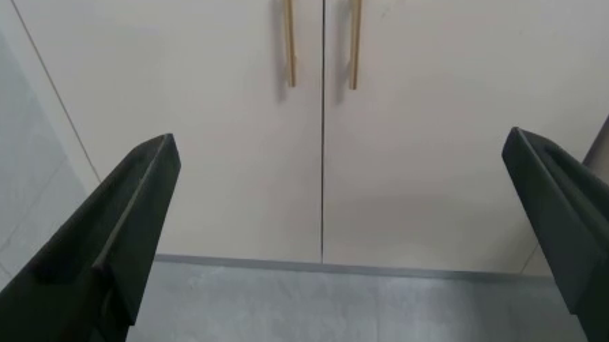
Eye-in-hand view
**Question:** How far does pixel <224, 141> lie from the point of view of this shot?
a. 15.5 inches
b. 27.8 inches
**Answer:** b. 27.8 inches

**Question:** Checking: how far is pixel <358, 284> from my camera right now?
a. 23.9 inches
b. 39.2 inches
**Answer:** b. 39.2 inches

**Question:** ok so pixel <429, 331> and pixel <61, 175>, which one is further away from the camera in this shot
a. pixel <429, 331>
b. pixel <61, 175>
**Answer:** a. pixel <429, 331>

